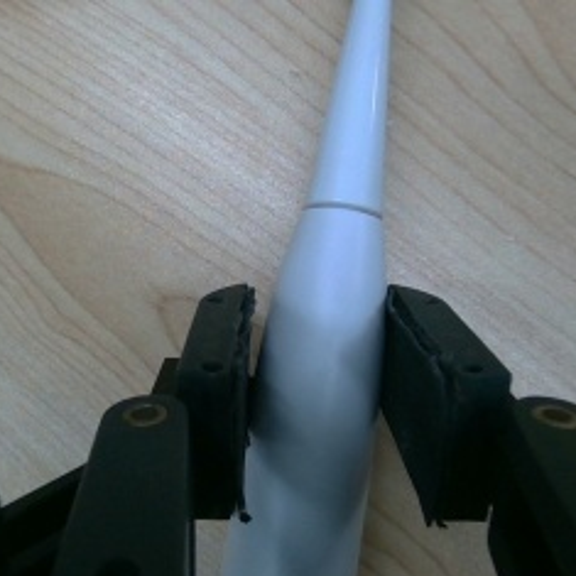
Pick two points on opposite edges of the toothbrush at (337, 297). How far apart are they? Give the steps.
Real size ~ 1.8 cm
Edge pixels: (275, 289), (382, 304)
Size in the image = sqrt((382 - 275)**2 + (304 - 289)**2) = 108 px
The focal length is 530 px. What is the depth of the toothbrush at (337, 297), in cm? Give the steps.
Distance = focal length * real size / size in the image = 530 * 1.8 / 108 = 8.8 cm
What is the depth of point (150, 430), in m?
0.066
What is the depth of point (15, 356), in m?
0.120
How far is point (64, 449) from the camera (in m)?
0.117
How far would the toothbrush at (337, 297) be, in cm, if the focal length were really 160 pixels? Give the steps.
Distance = focal length * real size / size in the image = 160 * 1.8 / 108 = 2.7 cm
